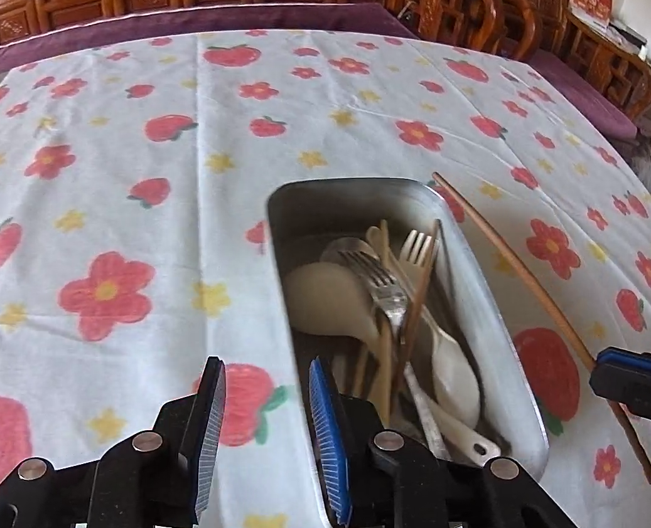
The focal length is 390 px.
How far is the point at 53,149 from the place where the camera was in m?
0.309

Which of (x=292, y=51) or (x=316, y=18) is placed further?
(x=316, y=18)

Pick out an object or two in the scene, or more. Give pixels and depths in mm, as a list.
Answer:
- tablecloth (94,196): 279 mm

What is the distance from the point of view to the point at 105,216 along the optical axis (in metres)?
0.268

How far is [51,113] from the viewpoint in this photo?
34.8cm

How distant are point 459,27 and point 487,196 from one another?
2.298 feet

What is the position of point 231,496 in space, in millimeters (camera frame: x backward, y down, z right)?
(-172, 122, -46)

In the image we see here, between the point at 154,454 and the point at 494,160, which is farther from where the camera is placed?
the point at 494,160

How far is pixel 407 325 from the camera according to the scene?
0.231 meters

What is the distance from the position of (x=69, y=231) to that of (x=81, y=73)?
322 millimetres

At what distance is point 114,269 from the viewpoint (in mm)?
242

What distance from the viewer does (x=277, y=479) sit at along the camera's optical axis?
18.2 cm

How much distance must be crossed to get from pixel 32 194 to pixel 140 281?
16.0 centimetres

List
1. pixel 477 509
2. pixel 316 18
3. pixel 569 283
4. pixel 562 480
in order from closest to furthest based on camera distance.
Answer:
pixel 477 509, pixel 562 480, pixel 569 283, pixel 316 18

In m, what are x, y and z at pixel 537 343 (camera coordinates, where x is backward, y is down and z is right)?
(-0.262, 0.059, 0.166)

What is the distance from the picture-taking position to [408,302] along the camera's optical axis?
9.55 inches

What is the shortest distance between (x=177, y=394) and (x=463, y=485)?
17.4 centimetres

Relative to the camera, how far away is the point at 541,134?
1.556 feet
